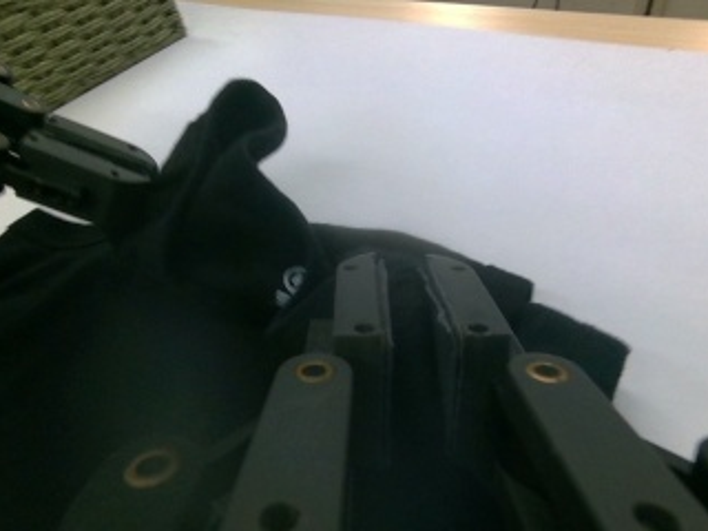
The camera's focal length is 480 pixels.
The distance from the camera to the spot at pixel (x=625, y=394) is 162 millimetres.
Measured from the camera, the closer of the spot at pixel (x=295, y=370) and the garment at (x=224, y=222) is the spot at pixel (x=295, y=370).
Relative to the camera, the spot at pixel (x=94, y=206) sits at a depth of 172 millimetres.
In the real scene, the garment at (x=224, y=222) and the woven green basket at (x=56, y=34) are separated by 308 millimetres, point to point.
The direct distance between the spot at pixel (x=295, y=370) and the spot at pixel (x=94, y=206) works out to 137 millimetres.
